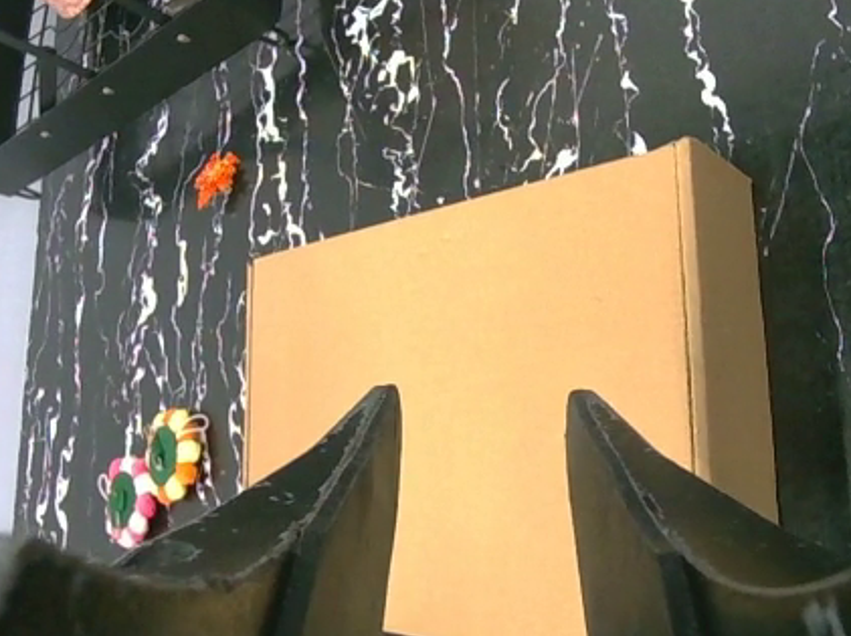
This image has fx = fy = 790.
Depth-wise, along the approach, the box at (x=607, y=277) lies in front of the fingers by 11.3 cm.
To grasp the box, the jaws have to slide right.
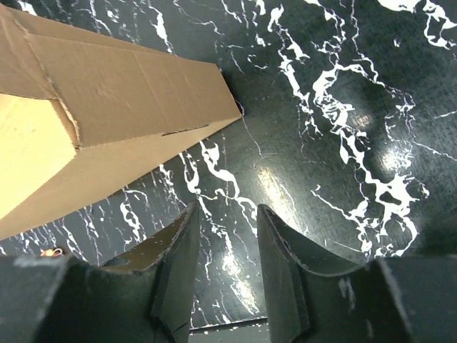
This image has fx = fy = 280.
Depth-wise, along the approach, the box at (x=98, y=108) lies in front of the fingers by 3.9 cm.
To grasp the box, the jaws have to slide left.
